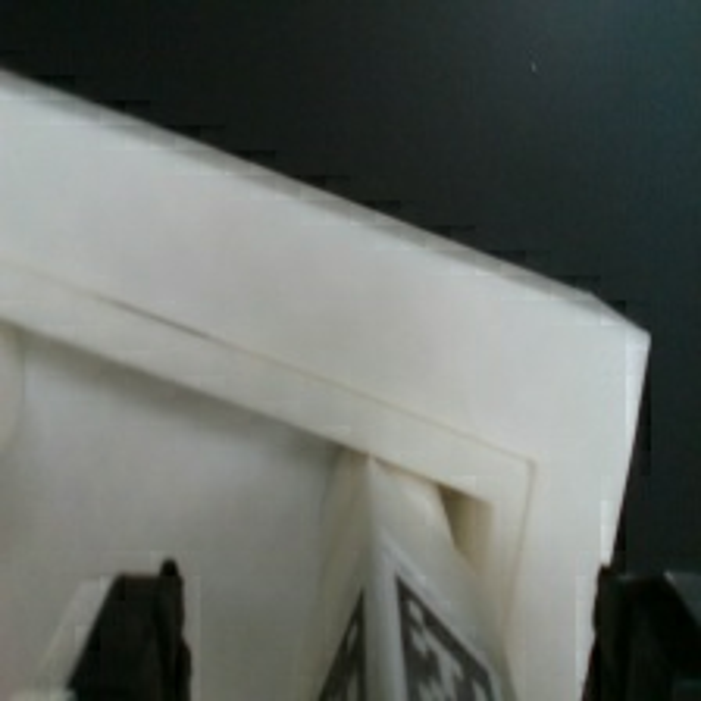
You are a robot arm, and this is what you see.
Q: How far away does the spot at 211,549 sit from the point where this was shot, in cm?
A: 13.5
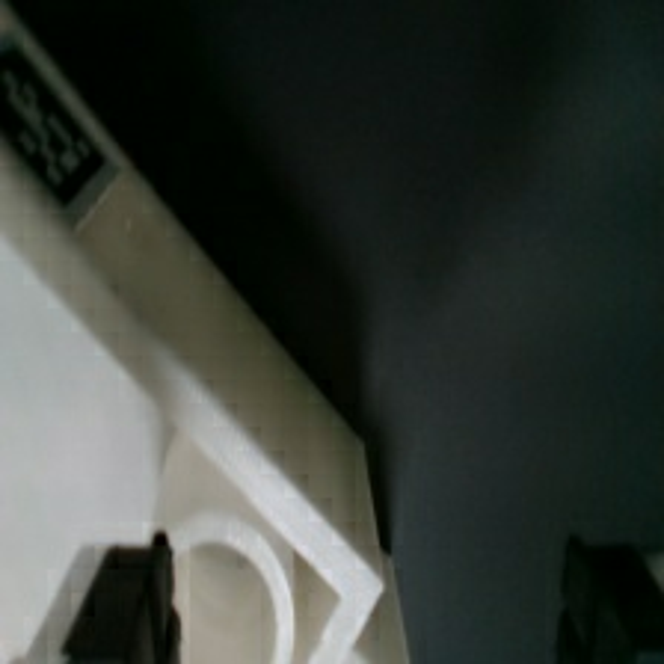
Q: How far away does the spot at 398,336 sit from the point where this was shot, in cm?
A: 11.8
